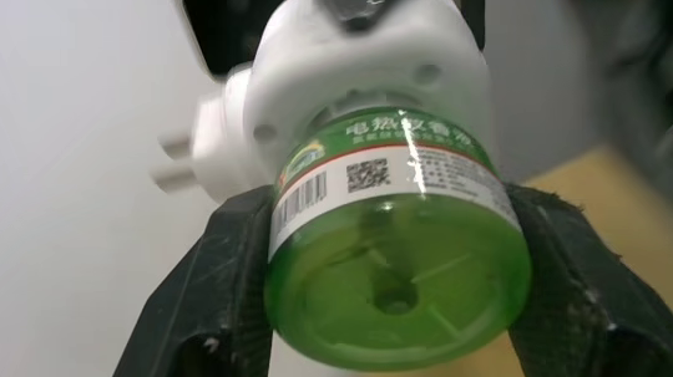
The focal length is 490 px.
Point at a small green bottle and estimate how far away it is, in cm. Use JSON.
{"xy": [400, 270], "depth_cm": 7.2}
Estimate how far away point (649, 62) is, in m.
0.92
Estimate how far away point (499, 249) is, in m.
0.07
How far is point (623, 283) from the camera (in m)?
0.06
